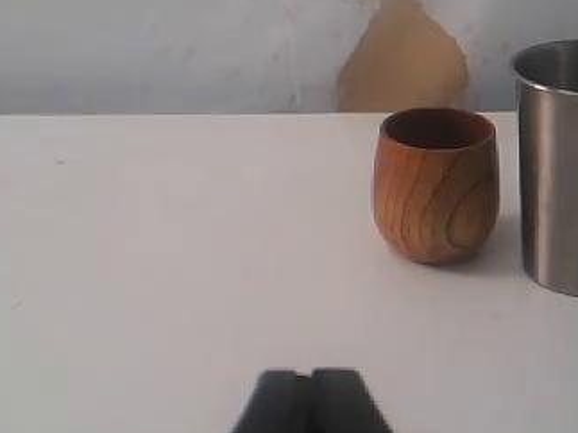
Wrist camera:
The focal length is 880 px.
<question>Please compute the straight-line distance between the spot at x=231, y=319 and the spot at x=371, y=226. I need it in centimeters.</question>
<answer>13</answer>
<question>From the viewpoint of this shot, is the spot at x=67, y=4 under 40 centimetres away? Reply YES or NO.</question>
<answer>NO</answer>
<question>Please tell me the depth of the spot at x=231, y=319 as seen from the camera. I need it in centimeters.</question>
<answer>47</answer>
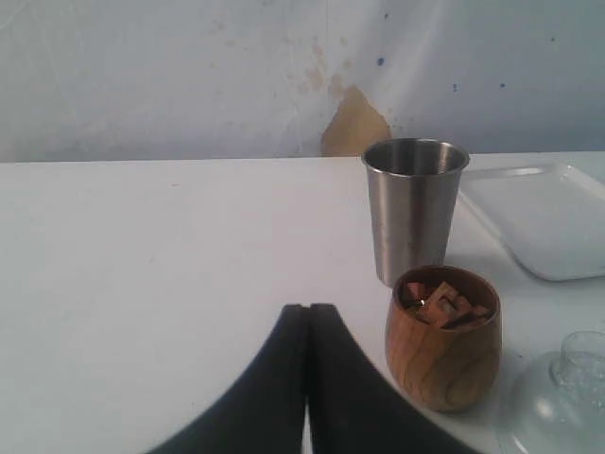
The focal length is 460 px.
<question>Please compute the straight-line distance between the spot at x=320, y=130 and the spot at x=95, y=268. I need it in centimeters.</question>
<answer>42</answer>
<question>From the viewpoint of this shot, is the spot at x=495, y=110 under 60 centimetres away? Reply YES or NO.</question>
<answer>NO</answer>
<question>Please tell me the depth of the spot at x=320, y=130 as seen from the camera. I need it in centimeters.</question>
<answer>78</answer>
